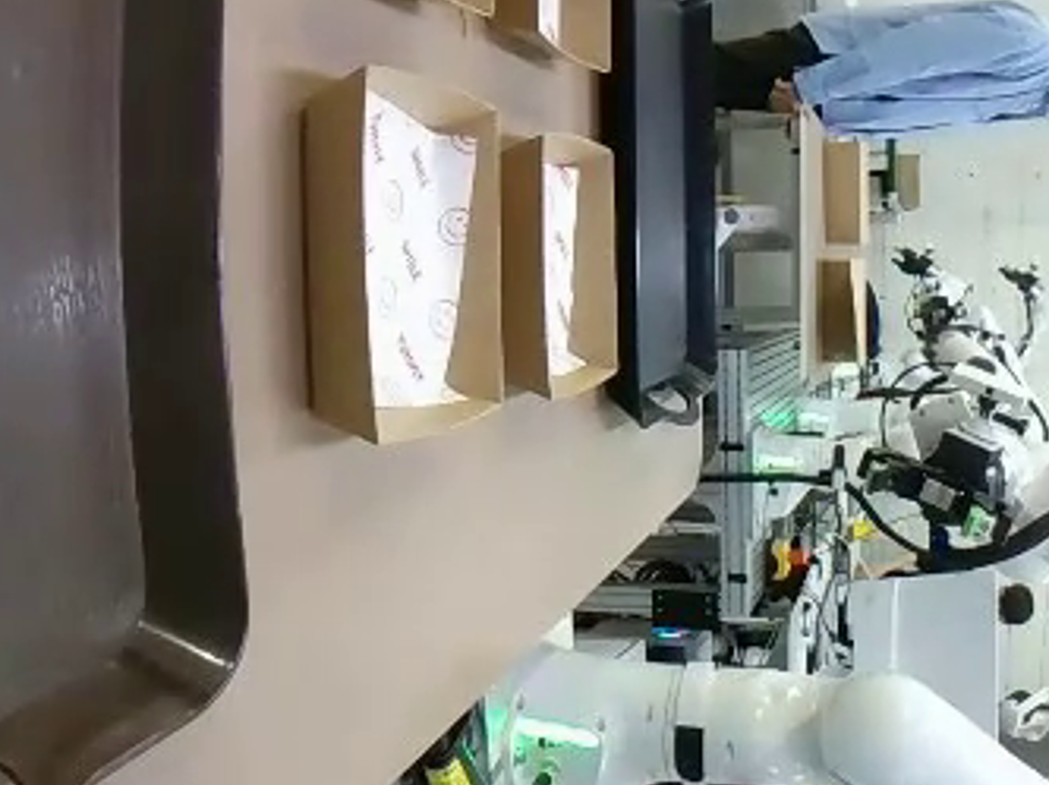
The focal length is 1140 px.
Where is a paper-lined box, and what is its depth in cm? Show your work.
Position in the image: (398, 149)
Edges: (399, 73), (405, 439)
Apparent size = √((405 − 399)² + (439 − 73)²) = 366 px
Real size ≈ 15.6 cm
Distance = focal length × real size / apparent size = 1140 × 15.6 / 366 = 48.6 cm
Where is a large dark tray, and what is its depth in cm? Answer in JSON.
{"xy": [650, 86], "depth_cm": 84.9}
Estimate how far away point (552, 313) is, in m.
0.661
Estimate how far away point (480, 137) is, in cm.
52.6
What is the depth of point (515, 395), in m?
0.659
